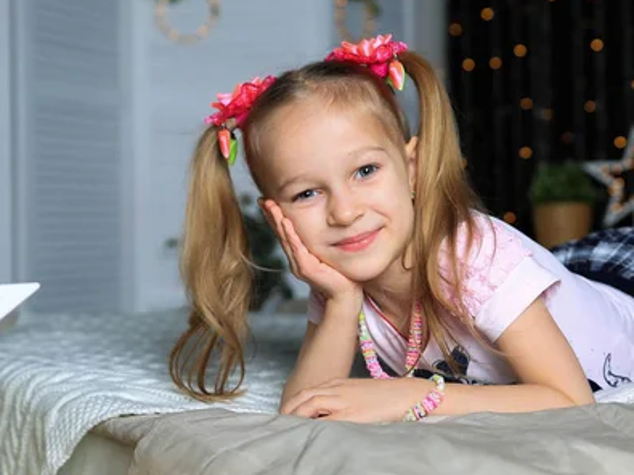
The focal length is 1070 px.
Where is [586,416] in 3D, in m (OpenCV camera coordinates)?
(0.29, 0.19, 1.15)

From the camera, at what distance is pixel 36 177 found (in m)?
4.32

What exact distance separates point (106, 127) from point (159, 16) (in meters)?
0.56

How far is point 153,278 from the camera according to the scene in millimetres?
4816

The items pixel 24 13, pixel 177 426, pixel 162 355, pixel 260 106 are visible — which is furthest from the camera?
pixel 24 13

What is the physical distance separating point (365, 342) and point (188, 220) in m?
0.32

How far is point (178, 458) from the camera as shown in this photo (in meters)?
1.09

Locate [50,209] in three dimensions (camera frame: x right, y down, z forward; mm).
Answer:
(-1107, -117, 4417)

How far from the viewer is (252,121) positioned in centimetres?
149

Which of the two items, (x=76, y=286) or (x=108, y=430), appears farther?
(x=76, y=286)

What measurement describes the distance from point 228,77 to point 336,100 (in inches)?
134

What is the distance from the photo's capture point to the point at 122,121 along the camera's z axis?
477 cm

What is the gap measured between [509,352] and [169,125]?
3581 mm

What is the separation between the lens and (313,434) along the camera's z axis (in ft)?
3.41

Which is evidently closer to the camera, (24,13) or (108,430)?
(108,430)

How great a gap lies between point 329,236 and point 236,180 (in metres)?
3.39

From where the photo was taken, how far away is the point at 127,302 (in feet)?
15.8

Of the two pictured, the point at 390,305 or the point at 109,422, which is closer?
the point at 109,422

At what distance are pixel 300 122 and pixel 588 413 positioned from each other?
0.52 meters

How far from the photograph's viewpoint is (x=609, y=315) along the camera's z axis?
5.70ft

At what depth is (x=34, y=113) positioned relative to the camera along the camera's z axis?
4.31m

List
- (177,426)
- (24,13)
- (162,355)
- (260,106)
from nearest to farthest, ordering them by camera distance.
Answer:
1. (177,426)
2. (260,106)
3. (162,355)
4. (24,13)

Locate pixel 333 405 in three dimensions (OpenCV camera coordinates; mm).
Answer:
(19, 198, 1267)
